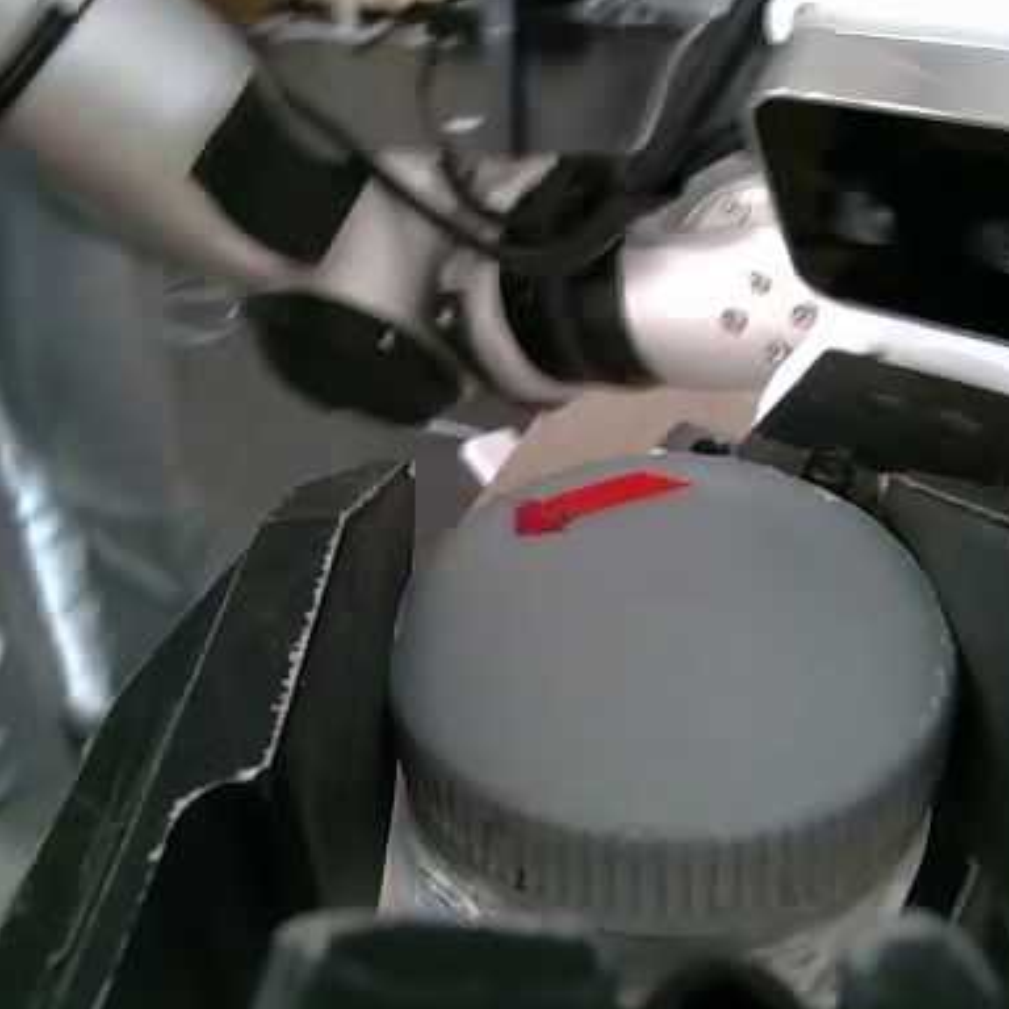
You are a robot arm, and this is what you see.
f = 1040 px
Input: Would the grey lid make it through a 3 centimetres-wide passage?
(a) No
(b) Yes
Output: (a) No
Input: From this vantage point, how far off is the grey lid?
(a) 8.0 centimetres
(b) 4.7 centimetres
Output: (a) 8.0 centimetres
